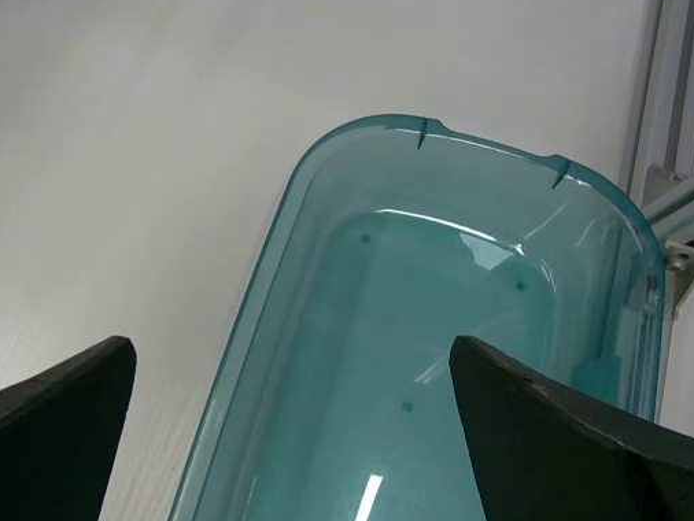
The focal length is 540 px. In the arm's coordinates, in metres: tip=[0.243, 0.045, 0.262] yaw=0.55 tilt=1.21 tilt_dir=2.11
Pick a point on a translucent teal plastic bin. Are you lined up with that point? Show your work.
Translucent teal plastic bin: at (419, 235)
Spot straight below the gripper: (285, 419)
Error right in the picture ≈ 0.106 m
Error up in the picture ≈ 0.144 m
Picture right, in the arm's axes = (cos(yaw), sin(yaw)) = (cos(0.55), sin(0.55)) = (0.853, 0.523)
Picture up, in the arm's axes = (-sin(yaw), cos(yaw)) = (-0.523, 0.853)
Move = error right × picture right + error up × picture up = 0.106 × (0.853, 0.523) + 0.144 × (-0.523, 0.853) = (0.015, 0.178) m
New position = tip + move = (0.243, 0.045) + (0.015, 0.178) = (0.258, 0.223) m
Length of the move = √(0.015² + 0.178²) = 0.179 m
Lined up (within 0.02 m)? 0.179 ≥ 0.02, so no
